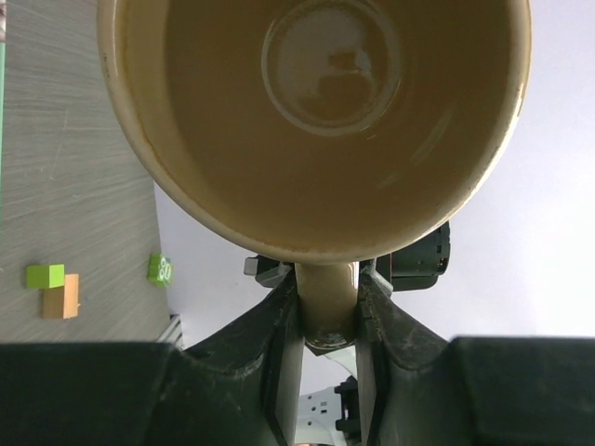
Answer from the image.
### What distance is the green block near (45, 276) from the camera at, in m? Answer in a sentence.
The green block near (45, 276) sits 0.454 m from the camera.

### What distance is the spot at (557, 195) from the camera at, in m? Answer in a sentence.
From where the picture was taken, the spot at (557, 195) is about 0.760 m away.

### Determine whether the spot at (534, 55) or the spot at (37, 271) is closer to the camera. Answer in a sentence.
Of the spot at (37, 271) and the spot at (534, 55), the one nearer the lens is the spot at (37, 271).

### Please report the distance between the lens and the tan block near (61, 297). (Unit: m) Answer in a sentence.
The distance between the lens and the tan block near (61, 297) is 0.475 m.

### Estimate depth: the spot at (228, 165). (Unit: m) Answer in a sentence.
Along the camera's viewing axis, the spot at (228, 165) is 0.118 m out.

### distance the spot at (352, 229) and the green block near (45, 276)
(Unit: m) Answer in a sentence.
The estimated distance from the green block near (45, 276) to the spot at (352, 229) is 0.454 m.

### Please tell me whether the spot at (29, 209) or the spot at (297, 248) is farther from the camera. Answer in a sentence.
Between the spot at (29, 209) and the spot at (297, 248), the object deeper in the scene is the spot at (29, 209).

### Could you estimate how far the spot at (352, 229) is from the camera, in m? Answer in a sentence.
As far as I can tell, the spot at (352, 229) is 0.104 m from the camera.

